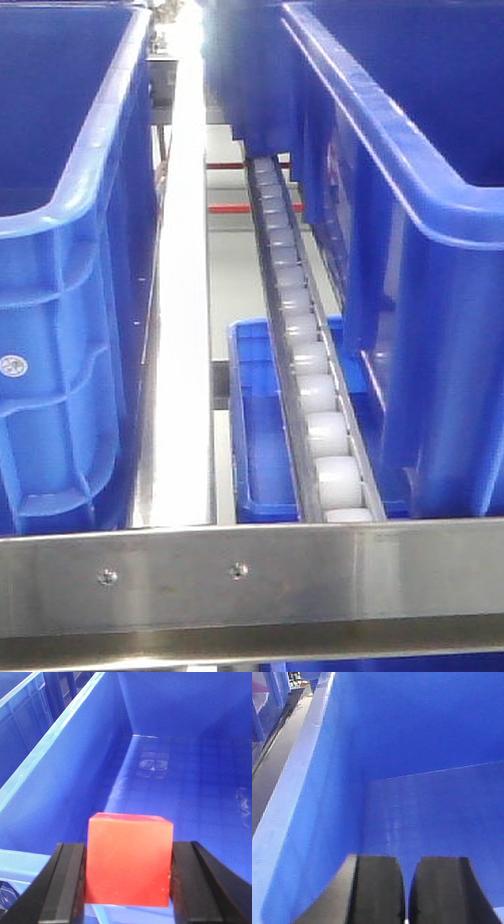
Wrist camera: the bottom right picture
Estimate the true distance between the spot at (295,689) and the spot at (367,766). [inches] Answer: About 18.2 inches
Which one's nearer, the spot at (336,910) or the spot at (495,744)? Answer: The spot at (336,910)
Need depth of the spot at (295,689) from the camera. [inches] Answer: About 38.0 inches
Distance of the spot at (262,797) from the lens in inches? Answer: About 25.0 inches
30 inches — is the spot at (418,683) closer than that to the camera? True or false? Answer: True
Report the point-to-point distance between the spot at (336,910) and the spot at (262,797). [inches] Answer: About 22.1 inches
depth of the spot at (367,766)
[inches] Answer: About 22.7 inches
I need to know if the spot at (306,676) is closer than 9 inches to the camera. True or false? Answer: False
